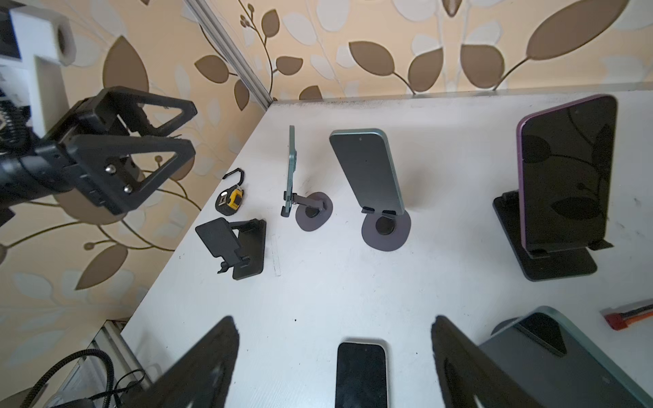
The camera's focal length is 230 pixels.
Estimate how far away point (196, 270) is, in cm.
53.4
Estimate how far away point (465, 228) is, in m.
0.35
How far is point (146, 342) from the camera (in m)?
0.49
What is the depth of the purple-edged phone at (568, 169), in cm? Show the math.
Actual size ≈ 14.6 cm
Opposite edges: (566, 103), (571, 249)
Size in pixels = √((571 − 566)² + (249 − 103)²) = 146 px
Depth = focal length × actual size ÷ size in pixels = 230 × 14.6 ÷ 146 = 23.0 cm
